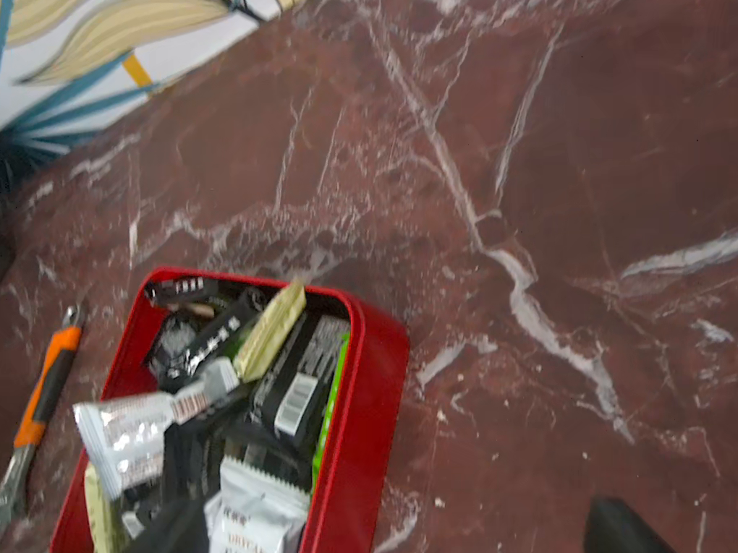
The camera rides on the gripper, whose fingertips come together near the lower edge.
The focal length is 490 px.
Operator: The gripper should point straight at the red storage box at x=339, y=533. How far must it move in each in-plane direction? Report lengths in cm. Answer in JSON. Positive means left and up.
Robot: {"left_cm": 2.7, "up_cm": -13.4}
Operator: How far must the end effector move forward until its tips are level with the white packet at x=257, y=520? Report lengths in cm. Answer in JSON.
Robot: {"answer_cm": 9.1}
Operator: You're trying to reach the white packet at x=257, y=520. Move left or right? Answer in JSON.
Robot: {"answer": "left"}
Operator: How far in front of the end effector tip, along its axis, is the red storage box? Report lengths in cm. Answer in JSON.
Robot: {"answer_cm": 9.1}
